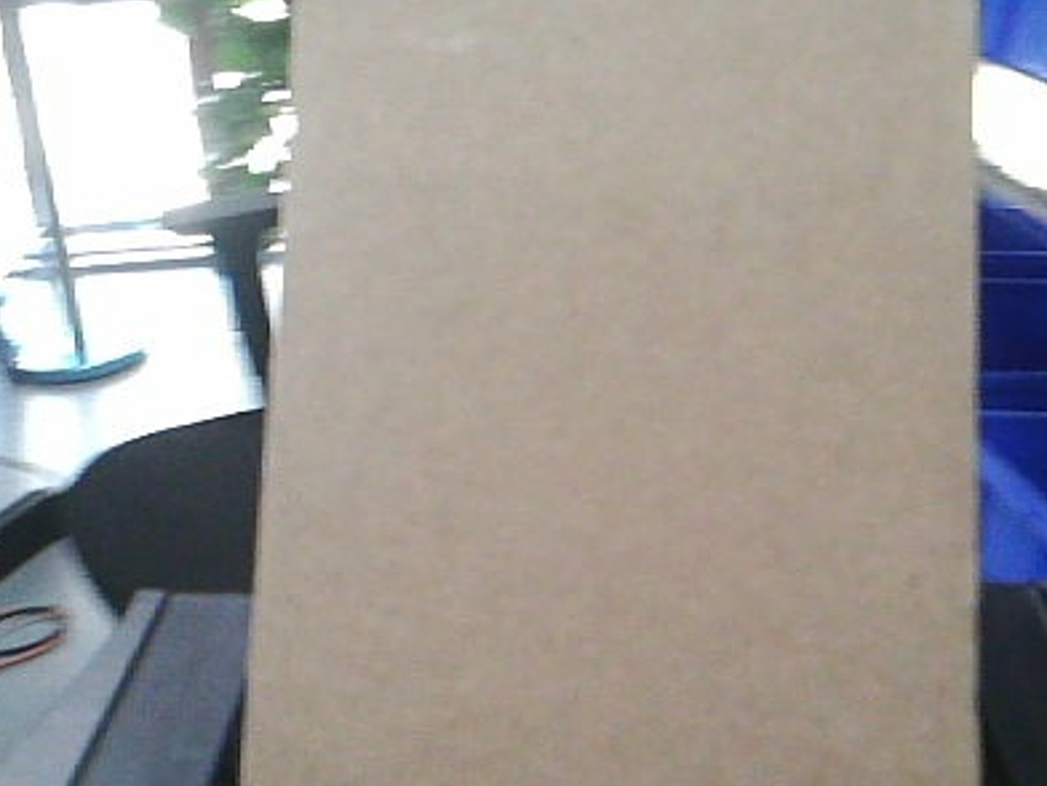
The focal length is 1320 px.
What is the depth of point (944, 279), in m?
0.087
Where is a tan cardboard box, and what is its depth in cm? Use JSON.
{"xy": [623, 252], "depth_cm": 8.9}
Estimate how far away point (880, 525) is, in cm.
8.6
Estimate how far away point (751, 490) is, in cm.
8.7
